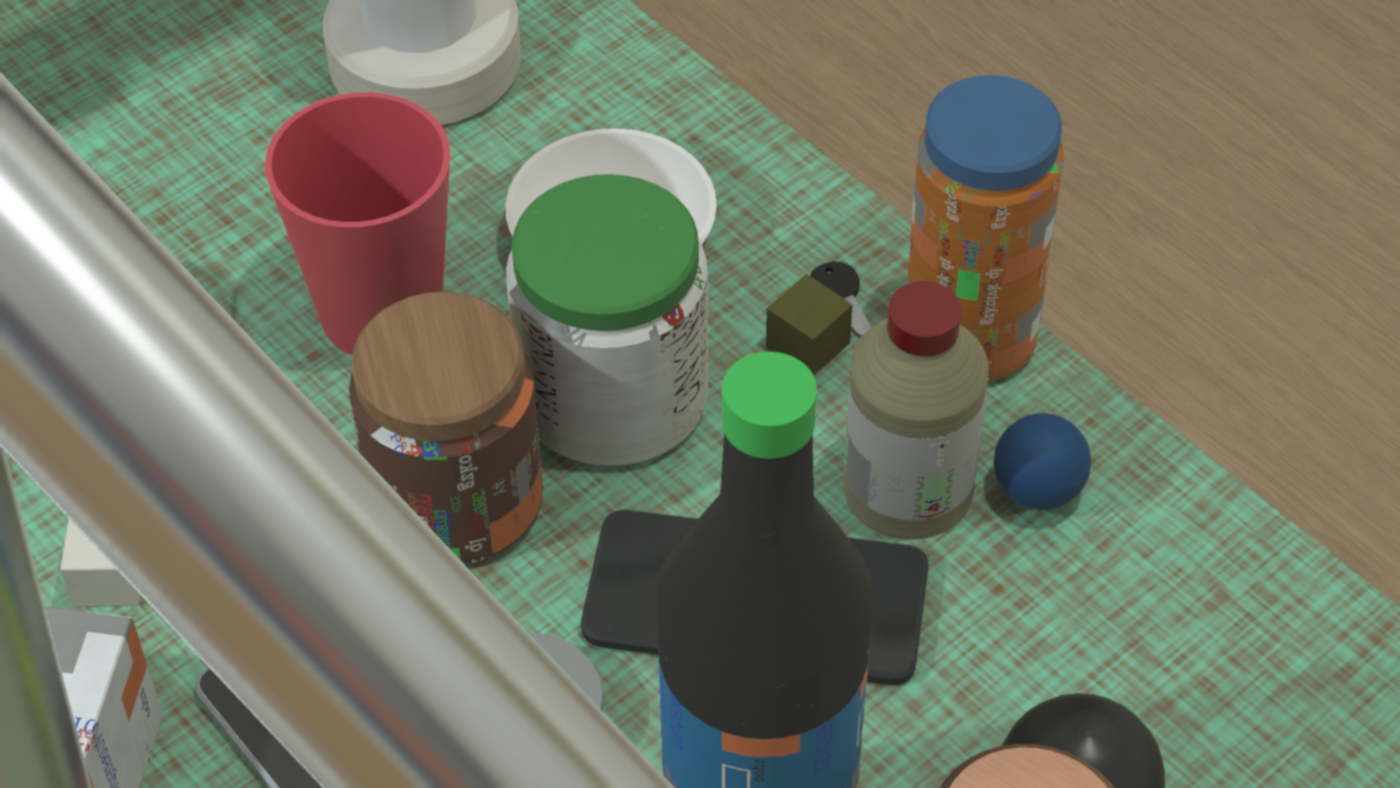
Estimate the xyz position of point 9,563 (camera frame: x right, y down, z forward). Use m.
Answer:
(-0.188, 0.046, 0.729)

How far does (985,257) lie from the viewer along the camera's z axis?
45.71 inches

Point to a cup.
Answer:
[360, 182]

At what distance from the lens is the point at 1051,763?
38.75 inches

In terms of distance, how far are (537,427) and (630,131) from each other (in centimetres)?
20.5

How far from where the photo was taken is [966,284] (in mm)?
1177

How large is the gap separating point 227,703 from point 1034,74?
162.0 cm

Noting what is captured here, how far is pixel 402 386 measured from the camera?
1105 mm

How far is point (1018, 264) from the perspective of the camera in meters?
1.169

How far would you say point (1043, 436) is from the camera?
116.3cm

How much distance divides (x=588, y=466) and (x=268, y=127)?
0.269 meters

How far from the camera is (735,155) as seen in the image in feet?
4.352

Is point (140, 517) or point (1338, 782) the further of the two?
point (1338, 782)

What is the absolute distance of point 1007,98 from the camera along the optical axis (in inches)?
45.16

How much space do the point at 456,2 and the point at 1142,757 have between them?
516 millimetres

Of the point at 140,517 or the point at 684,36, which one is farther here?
the point at 684,36

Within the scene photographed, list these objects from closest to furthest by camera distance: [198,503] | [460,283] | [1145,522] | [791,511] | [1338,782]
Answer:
[198,503] → [791,511] → [1338,782] → [1145,522] → [460,283]

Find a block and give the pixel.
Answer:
(809, 323)

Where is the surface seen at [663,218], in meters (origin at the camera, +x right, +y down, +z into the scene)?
(-0.016, -0.076, 1.154)
